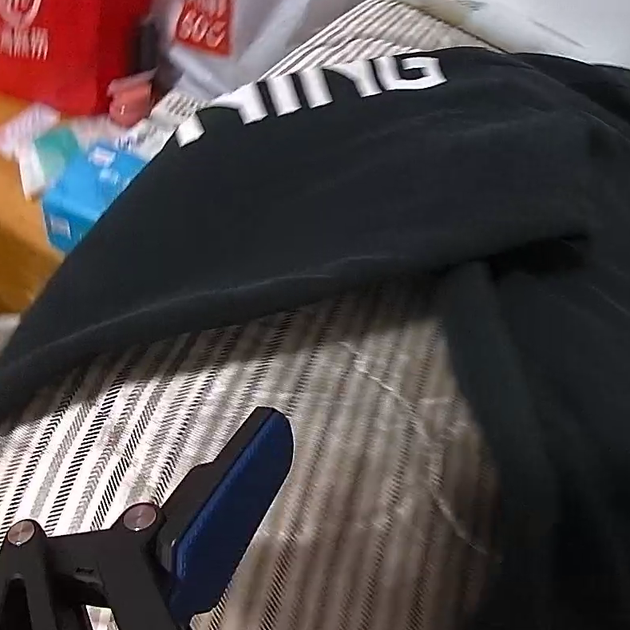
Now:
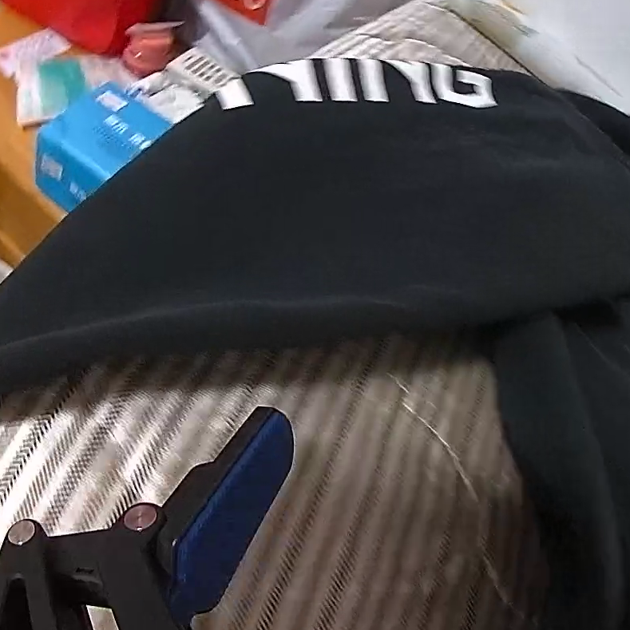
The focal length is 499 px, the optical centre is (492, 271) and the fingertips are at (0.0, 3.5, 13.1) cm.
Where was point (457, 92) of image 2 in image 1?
[404, 78]
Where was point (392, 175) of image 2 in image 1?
[335, 168]
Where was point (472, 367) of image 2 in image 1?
[423, 324]
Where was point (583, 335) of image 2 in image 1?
[536, 280]
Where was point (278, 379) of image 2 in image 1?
[240, 357]
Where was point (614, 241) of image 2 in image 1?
[557, 188]
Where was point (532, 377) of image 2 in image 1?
[472, 324]
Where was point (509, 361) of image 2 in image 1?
[455, 313]
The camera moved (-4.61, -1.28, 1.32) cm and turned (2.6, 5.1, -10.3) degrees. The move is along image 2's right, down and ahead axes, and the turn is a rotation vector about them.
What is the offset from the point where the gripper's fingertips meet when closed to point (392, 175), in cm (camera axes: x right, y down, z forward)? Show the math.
Match in image 1: (335, 168)
Lens distortion: small
Without the rotation = (335, 168) rotated by (-2.6, -5.1, 10.3) degrees = (306, 158)
Parallax in x = 306 - 392 = -86 px
Pixels from centre = 306 - 492 = -186 px
Depth = (focal length * move right - pixels from centre * move ahead) / parallax = (499 * (-4.61) - (-186) * 1.32) / (-86) = (-2300.39 - (-245.52)) / (-86) = -2054.87 / (-86) = 23.9 cm
Right of the camera ~ -4.9 cm
Down from the camera ~ -4.7 cm
Offset = (right, down, depth) - fingertips = (-4.9, -4.7, 23.9) - (0.0, 3.5, 13.1) = (-4.9, -8.2, 10.8) cm
Between the fingers? no
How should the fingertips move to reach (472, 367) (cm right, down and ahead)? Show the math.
Match in image 1: (423, 324)
Lens distortion: small
Without the rotation = (423, 324) rotated by (-2.6, -5.1, 10.3) degrees = (366, 330)
Parallax in x = 366 - 472 = -106 px
Pixels from centre = 366 - 492 = -126 px
Depth = (focal length * move right - pixels from centre * move ahead) / parallax = (499 * (-4.61) - (-126) * 1.32) / (-106) = (-2300.39 - (-166.32)) / (-106) = -2134.07 / (-106) = 20.1 cm
Right of the camera = (x - centre x) * depth / focal length = (472 - 492) * 20.1 / 499 = -0.8 cm
Down from the camera = (y - centre y) * depth / focal length = (367 - 271) * 20.1 / 499 = 3.9 cm
Offset = (right, down, depth) - fingertips = (-0.8, 3.9, 20.1) - (0.0, 3.5, 13.1) = (-0.8, 0.4, 7.0) cm
Between the fingers? no
